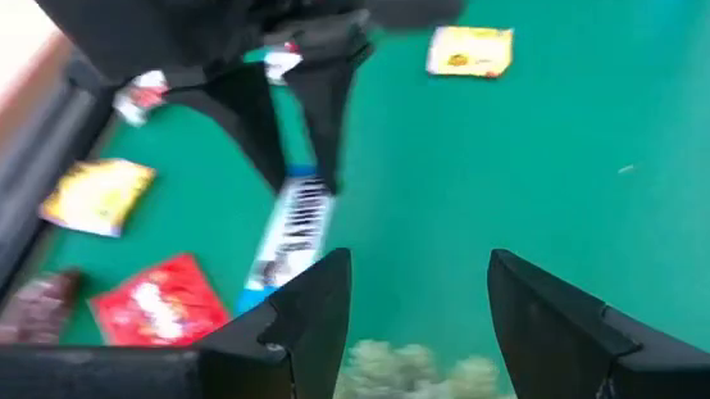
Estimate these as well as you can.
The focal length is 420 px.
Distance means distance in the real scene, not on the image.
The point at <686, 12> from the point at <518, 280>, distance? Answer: ~50.3 cm.
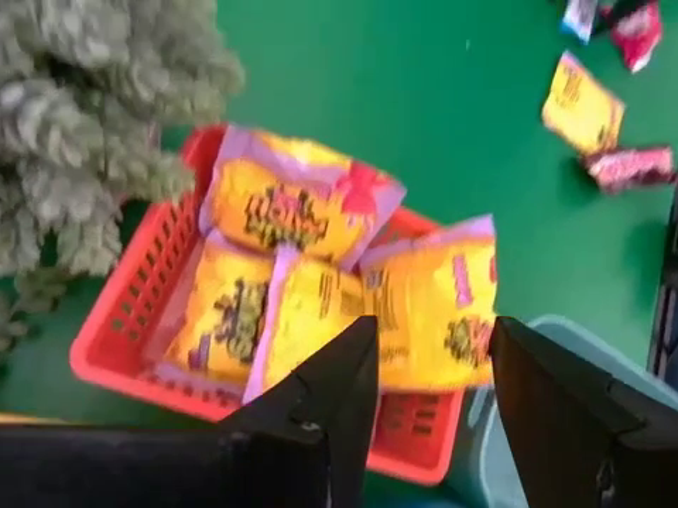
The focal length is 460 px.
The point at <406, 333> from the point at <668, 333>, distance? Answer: ~26.3 cm.
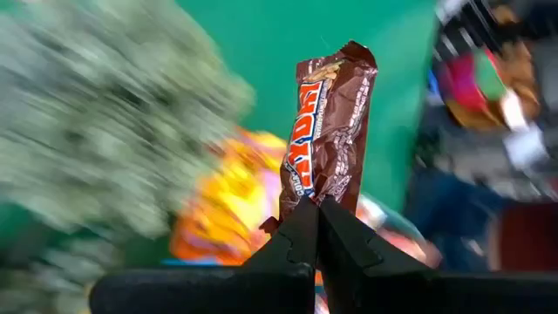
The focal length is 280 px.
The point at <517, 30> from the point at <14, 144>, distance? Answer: ~100.8 cm.
